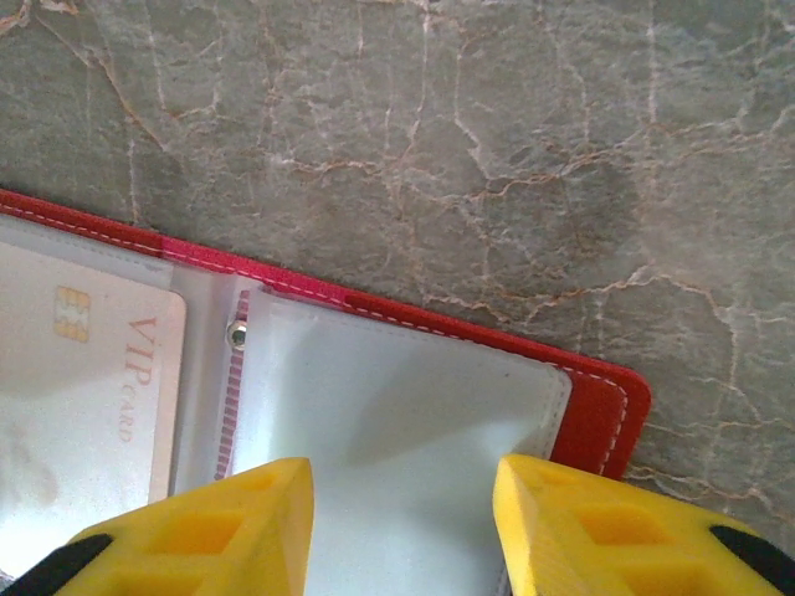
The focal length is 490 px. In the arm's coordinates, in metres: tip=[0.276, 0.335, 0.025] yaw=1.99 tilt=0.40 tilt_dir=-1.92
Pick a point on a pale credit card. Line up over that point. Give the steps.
Pale credit card: at (93, 397)
Spot straight below the gripper: (407, 470)
Error right in the image ≈ -0.070 m
Error up in the image ≈ 0.009 m
Image right, in the arm's axes = (cos(yaw), sin(yaw)) = (cos(1.99), sin(1.99)) = (-0.407, 0.913)
Image up, in the arm's axes = (-sin(yaw), cos(yaw)) = (-0.913, -0.407)
Move = error right * image right + error up * image up = -0.070 * (-0.407, 0.913) + 0.009 * (-0.913, -0.407) = (0.020, -0.068) m
Goal = tip + move = (0.276, 0.335) + (0.020, -0.068) = (0.296, 0.267) m
Distance to move = sqrt(0.020^2 + (-0.068)^2) = 0.071 m
Lined up before the move (within 0.02 m)? 0.071 >= 0.02, so no
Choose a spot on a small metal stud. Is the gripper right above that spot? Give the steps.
Small metal stud: at (235, 332)
Spot straight below the gripper: (407, 470)
Error right in the image ≈ -0.039 m
Error up in the image ≈ 0.025 m
Image right, in the arm's axes = (cos(yaw), sin(yaw)) = (cos(1.99), sin(1.99)) = (-0.407, 0.913)
Image up, in the arm's axes = (-sin(yaw), cos(yaw)) = (-0.913, -0.407)
Move = error right * image right + error up * image up = -0.039 * (-0.407, 0.913) + 0.025 * (-0.913, -0.407) = (-0.007, -0.046) m
Goal = tip + move = (0.276, 0.335) + (-0.007, -0.046) = (0.269, 0.289) m
Distance to move = sqrt((-0.007)^2 + (-0.046)^2) = 0.047 m
Lined up (within 0.02 m)? 0.047 >= 0.02, so no
